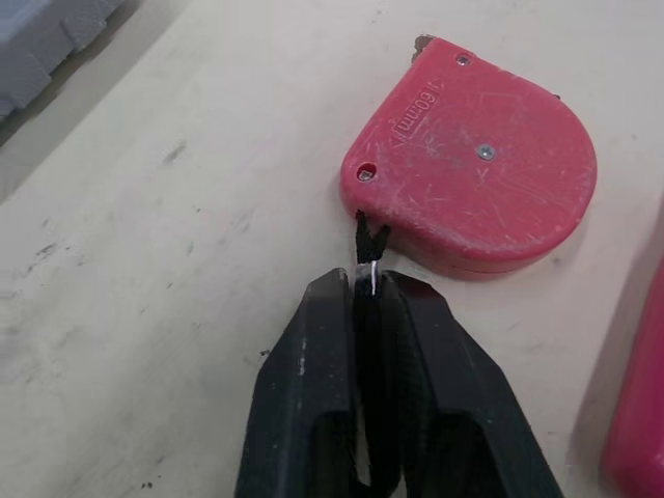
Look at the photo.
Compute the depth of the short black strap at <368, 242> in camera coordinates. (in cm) 10 cm from the camera.
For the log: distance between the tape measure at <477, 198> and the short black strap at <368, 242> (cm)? About 3 cm.
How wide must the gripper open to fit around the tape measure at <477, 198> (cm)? 6 cm or so.
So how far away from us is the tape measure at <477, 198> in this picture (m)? It's about 0.09 m away.
